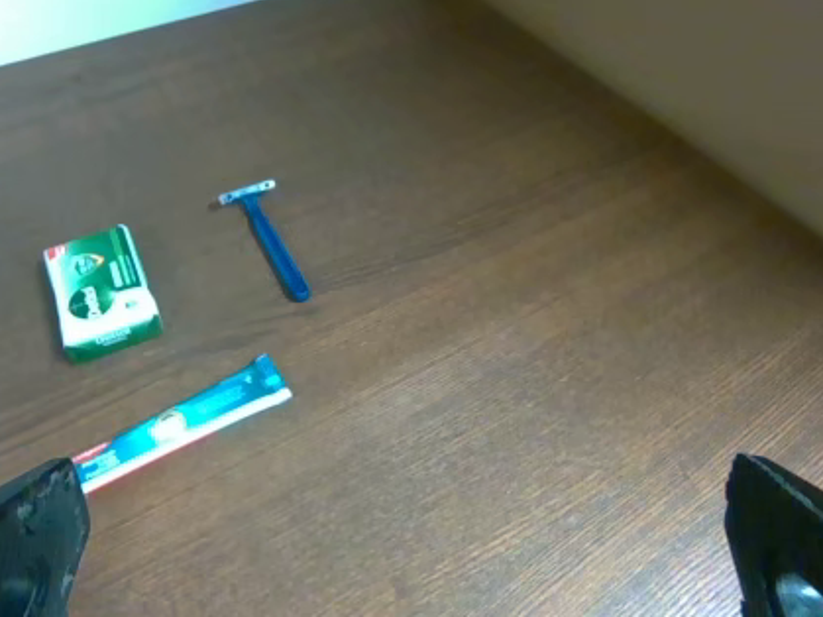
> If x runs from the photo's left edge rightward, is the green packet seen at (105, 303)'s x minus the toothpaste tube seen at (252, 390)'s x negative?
yes
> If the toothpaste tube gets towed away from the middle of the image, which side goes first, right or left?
left
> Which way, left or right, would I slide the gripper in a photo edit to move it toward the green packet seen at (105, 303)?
left
